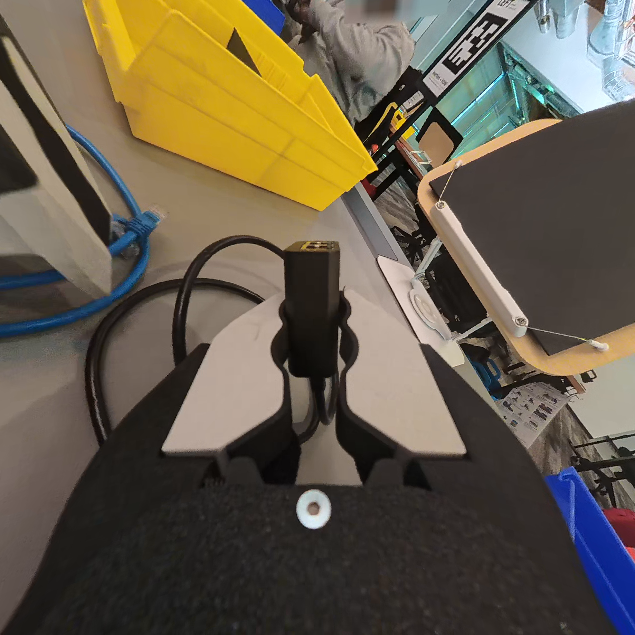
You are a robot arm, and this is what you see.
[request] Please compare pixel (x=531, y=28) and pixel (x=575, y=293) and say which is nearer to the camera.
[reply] Pixel (x=575, y=293).
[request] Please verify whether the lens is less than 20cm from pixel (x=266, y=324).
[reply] Yep.
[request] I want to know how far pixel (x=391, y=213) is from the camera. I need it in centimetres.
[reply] 400.8cm.
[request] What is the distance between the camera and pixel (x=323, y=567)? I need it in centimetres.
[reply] 4.3cm.
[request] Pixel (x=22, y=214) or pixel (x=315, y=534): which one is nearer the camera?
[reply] Pixel (x=315, y=534).
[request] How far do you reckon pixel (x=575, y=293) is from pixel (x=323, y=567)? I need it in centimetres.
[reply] 43.2cm.
